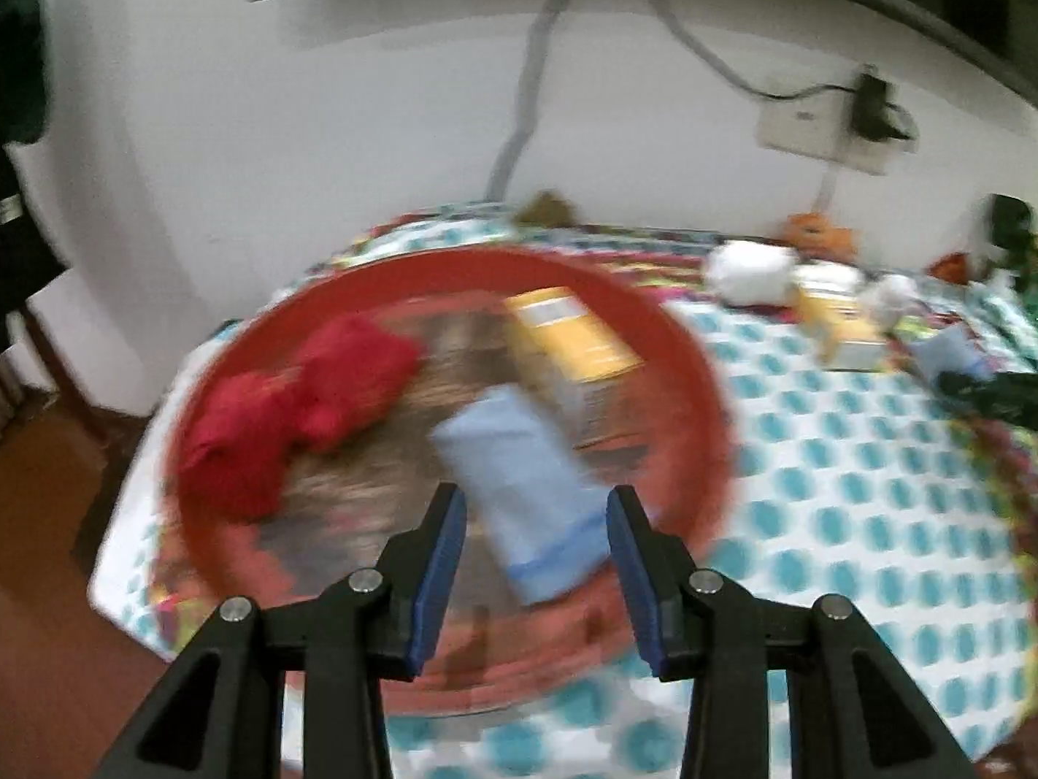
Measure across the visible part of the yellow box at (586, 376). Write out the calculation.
Real size ~ 9.9 cm
Endpoints: (519, 295), (626, 424)
Size in the image = sqrt((626 - 519)**2 + (424 - 295)**2) = 168 px
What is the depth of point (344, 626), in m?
0.06
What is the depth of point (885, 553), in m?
0.18
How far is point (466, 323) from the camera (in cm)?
33.4
